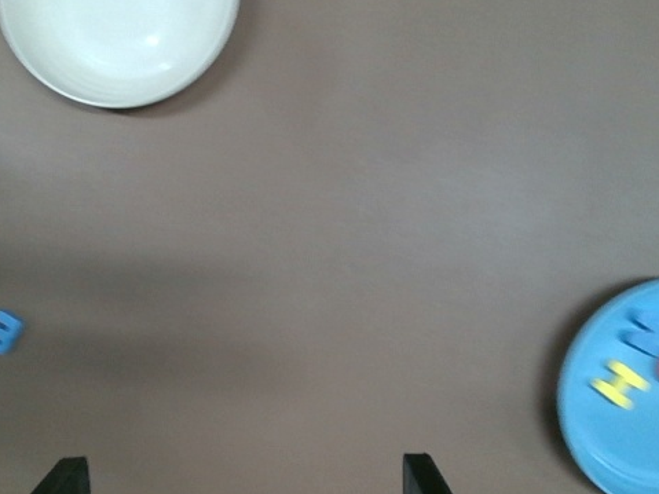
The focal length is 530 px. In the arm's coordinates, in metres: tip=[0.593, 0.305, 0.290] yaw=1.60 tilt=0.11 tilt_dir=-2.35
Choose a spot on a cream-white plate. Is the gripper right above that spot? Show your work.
Cream-white plate: at (116, 19)
Where the gripper would land: (292, 325)
Offset right in the picture ≈ -0.146 m
Offset up in the picture ≈ 0.261 m
Picture right, in the arm's axes = (cos(yaw), sin(yaw)) = (cos(1.60), sin(1.60)) = (-0.029, 1.000)
Picture up, in the arm's axes = (-sin(yaw), cos(yaw)) = (-1.000, -0.029)
Move = offset right * picture right + offset up * picture up = -0.146 * (-0.029, 1.000) + 0.261 * (-1.000, -0.029) = (-0.257, -0.154) m
Target = tip + move = (0.593, 0.305) + (-0.257, -0.154) = (0.336, 0.151) m
Distance to move = sqrt((-0.257)^2 + (-0.154)^2) = 0.300 m
Lined up (within 0.02 m)? 0.300 >= 0.02, so no
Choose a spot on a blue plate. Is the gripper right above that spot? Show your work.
Blue plate: at (641, 438)
Where the gripper would land: (292, 325)
Offset right in the picture ≈ 0.292 m
Offset up in the picture ≈ -0.096 m
Picture right, in the arm's axes = (cos(yaw), sin(yaw)) = (cos(1.60), sin(1.60)) = (-0.029, 1.000)
Picture up, in the arm's axes = (-sin(yaw), cos(yaw)) = (-1.000, -0.029)
Move = offset right * picture right + offset up * picture up = 0.292 * (-0.029, 1.000) + (-0.096) * (-1.000, -0.029) = (0.088, 0.295) m
Target = tip + move = (0.593, 0.305) + (0.088, 0.295) = (0.681, 0.600) m
Distance to move = sqrt(0.088^2 + 0.295^2) = 0.308 m
Lined up (within 0.02 m)? 0.308 >= 0.02, so no
